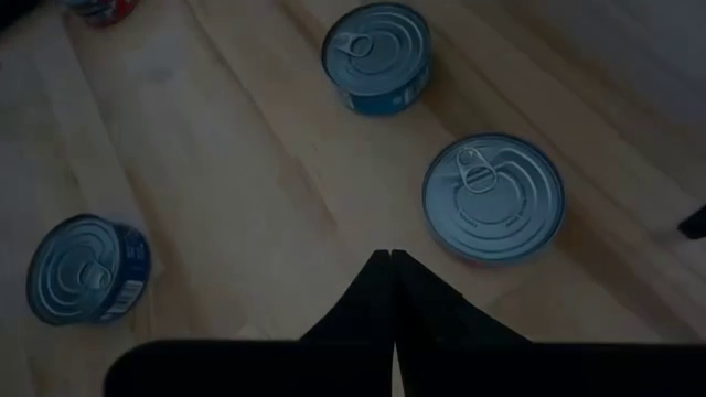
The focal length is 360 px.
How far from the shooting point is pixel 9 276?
32.6 centimetres

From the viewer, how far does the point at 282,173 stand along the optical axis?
0.970ft

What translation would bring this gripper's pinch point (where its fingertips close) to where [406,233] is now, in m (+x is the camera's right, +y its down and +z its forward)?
(0.028, 0.005, 0.151)

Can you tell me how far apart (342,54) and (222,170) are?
0.462 feet

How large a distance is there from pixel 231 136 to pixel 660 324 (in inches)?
13.34

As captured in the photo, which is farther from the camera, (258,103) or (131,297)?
(258,103)

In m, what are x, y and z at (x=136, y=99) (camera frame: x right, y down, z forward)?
(-0.219, -0.102, 0.356)

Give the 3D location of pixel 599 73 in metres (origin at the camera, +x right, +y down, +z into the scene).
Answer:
(0.183, -0.095, 0.264)

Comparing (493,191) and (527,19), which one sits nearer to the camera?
(493,191)

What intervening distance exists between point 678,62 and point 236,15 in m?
0.379

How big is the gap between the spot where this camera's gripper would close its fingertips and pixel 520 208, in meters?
0.143

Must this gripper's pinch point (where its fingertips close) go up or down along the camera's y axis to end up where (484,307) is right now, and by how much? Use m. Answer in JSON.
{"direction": "down", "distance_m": 0.052}

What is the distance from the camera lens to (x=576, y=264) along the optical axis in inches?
9.09

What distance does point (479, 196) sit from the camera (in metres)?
0.227

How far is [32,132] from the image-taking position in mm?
375

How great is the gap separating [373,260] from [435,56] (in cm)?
25.3

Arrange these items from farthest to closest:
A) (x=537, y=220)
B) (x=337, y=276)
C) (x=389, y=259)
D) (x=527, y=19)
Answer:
(x=527, y=19)
(x=337, y=276)
(x=537, y=220)
(x=389, y=259)

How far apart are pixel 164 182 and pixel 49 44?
0.267m

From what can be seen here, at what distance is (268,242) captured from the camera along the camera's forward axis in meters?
0.281

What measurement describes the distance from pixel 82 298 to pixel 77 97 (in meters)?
0.233

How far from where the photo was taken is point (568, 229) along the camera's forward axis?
0.238 m

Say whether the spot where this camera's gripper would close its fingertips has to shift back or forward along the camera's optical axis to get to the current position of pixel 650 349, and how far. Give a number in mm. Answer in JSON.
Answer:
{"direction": "back", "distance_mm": 75}

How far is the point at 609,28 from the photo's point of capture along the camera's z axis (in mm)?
272

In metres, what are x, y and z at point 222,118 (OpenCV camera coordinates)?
(-0.121, -0.076, 0.326)

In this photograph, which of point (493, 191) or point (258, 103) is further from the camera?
point (258, 103)

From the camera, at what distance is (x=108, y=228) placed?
0.277 meters

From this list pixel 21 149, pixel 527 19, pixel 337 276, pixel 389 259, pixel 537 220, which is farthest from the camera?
pixel 21 149
